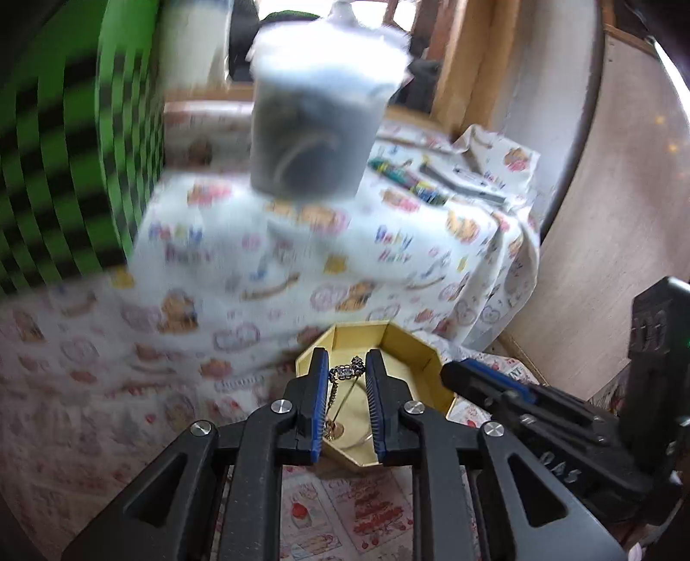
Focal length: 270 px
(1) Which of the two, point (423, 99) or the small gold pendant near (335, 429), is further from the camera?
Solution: point (423, 99)
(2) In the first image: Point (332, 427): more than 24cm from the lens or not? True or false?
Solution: False
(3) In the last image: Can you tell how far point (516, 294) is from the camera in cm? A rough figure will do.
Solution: 32
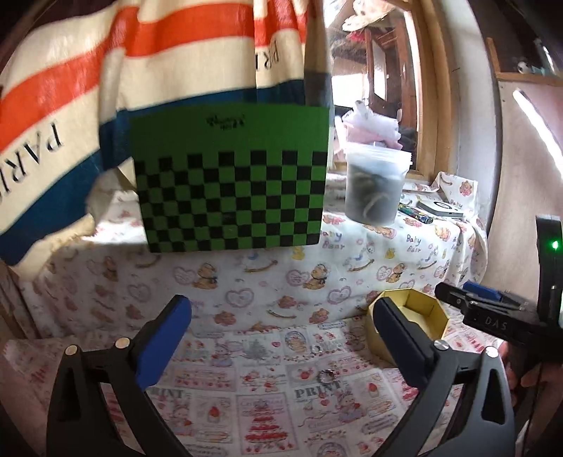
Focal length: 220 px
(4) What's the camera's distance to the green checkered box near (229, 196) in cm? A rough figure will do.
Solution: 18
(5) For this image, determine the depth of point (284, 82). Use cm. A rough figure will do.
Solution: 24
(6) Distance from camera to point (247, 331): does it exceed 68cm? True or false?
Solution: False
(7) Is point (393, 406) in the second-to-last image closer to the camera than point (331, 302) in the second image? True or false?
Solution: True
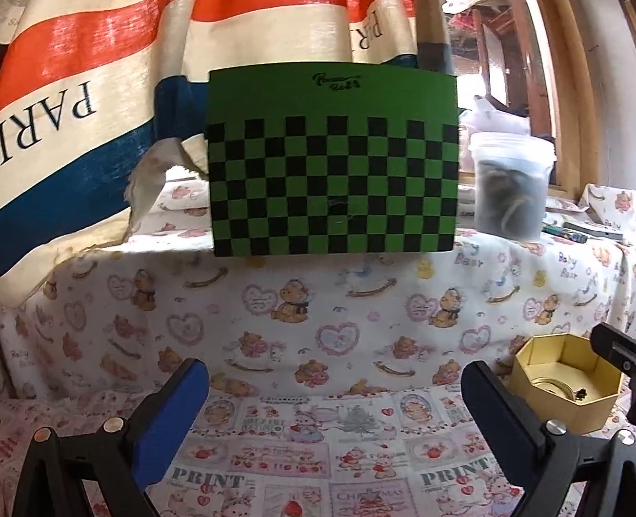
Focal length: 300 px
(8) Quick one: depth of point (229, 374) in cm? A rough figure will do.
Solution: 25
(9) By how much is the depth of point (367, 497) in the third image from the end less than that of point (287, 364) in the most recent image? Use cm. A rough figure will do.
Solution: 10
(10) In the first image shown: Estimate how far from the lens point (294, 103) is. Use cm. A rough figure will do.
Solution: 11
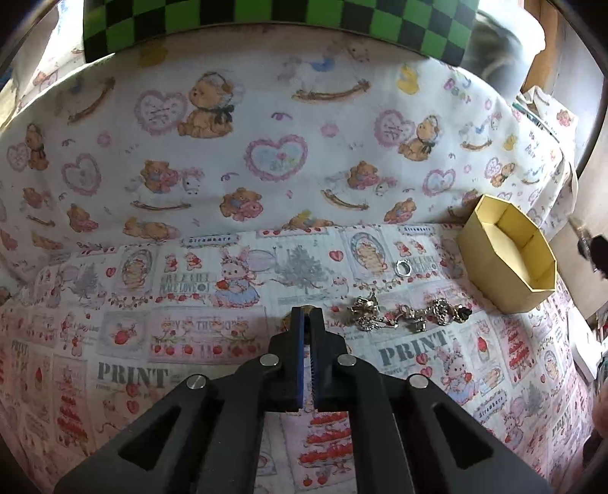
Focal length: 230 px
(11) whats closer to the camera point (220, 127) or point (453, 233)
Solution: point (220, 127)
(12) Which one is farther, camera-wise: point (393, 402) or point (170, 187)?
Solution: point (170, 187)
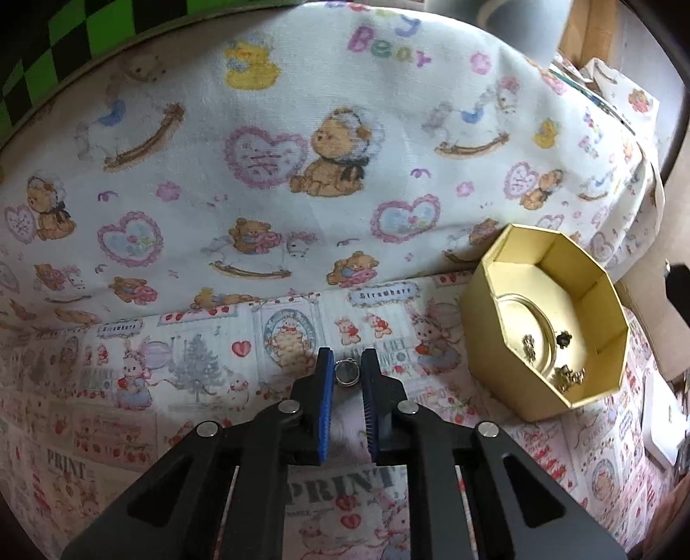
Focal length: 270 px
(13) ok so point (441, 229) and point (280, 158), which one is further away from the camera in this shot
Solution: point (441, 229)
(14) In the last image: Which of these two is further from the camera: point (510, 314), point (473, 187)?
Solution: point (510, 314)
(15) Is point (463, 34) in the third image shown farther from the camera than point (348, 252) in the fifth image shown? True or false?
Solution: True
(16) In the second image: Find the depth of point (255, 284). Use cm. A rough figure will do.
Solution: 25
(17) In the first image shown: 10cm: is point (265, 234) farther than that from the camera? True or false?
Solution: True
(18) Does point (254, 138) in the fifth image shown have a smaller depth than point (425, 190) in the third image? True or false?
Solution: True
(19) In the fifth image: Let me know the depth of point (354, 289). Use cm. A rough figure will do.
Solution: 16
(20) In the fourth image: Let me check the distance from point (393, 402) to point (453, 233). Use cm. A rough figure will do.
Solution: 20
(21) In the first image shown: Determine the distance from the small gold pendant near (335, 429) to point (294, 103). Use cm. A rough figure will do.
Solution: 22
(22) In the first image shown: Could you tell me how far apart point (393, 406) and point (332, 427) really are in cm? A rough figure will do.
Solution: 13
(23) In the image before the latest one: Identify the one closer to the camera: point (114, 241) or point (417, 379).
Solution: point (417, 379)
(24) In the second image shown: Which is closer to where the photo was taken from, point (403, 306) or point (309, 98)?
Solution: point (309, 98)
